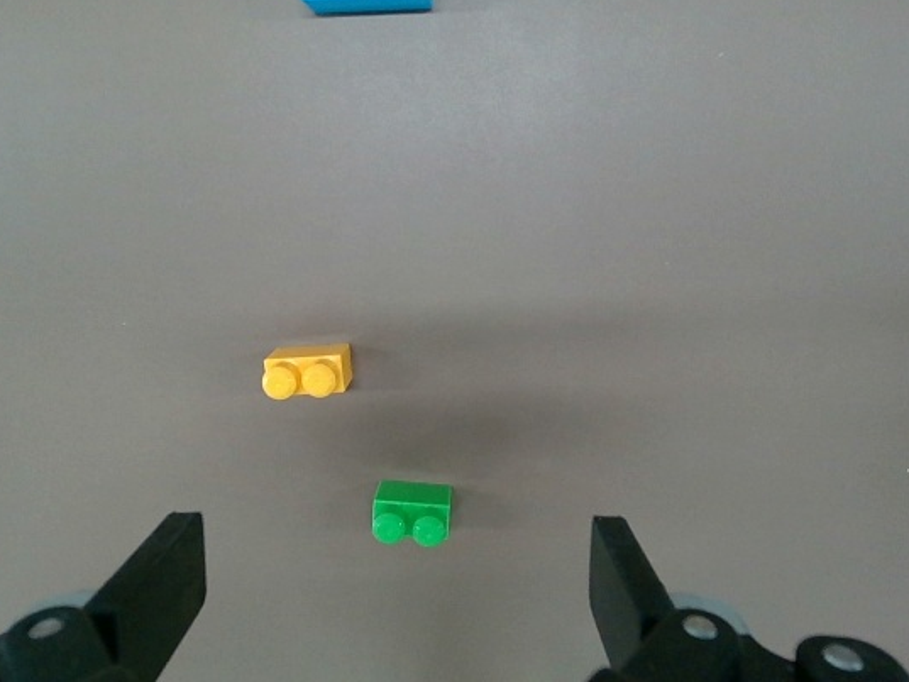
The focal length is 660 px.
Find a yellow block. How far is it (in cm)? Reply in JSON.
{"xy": [295, 369], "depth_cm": 51.7}
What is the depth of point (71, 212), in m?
0.545
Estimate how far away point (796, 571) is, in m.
0.576
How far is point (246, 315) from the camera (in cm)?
55.5
